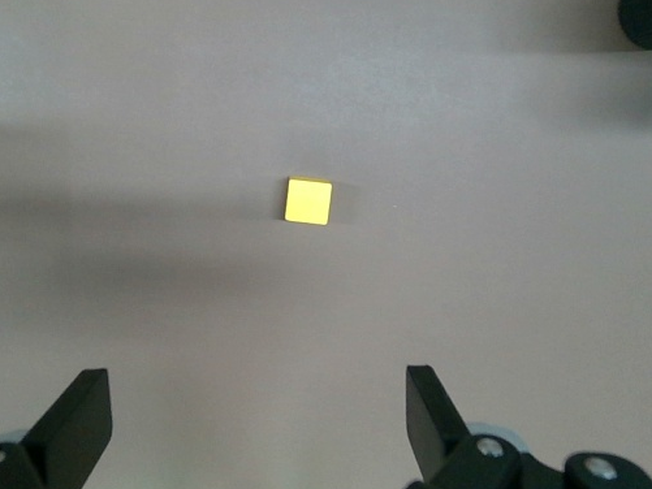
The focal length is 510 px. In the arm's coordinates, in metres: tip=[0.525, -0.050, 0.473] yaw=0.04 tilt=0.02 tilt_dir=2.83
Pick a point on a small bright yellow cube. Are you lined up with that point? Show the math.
Small bright yellow cube: pixel (310, 194)
Spot straight below the gripper: (288, 203)
Offset right in the picture ≈ 0.026 m
Offset up in the picture ≈ 0.011 m
Picture right, in the arm's axes = (cos(yaw), sin(yaw)) = (cos(0.04), sin(0.04)) = (0.999, 0.040)
Picture up, in the arm's axes = (-sin(yaw), cos(yaw)) = (-0.040, 0.999)
Move = offset right × picture right + offset up × picture up = 0.026 × (0.999, 0.040) + 0.011 × (-0.040, 0.999) = (0.026, 0.012) m
New position = tip + move = (0.525, -0.050) + (0.026, 0.012) = (0.551, -0.038) m
Distance to move = √(0.026² + 0.012²) = 0.029 m
Lined up (within 0.02 m)? 0.029 ≥ 0.02, so no
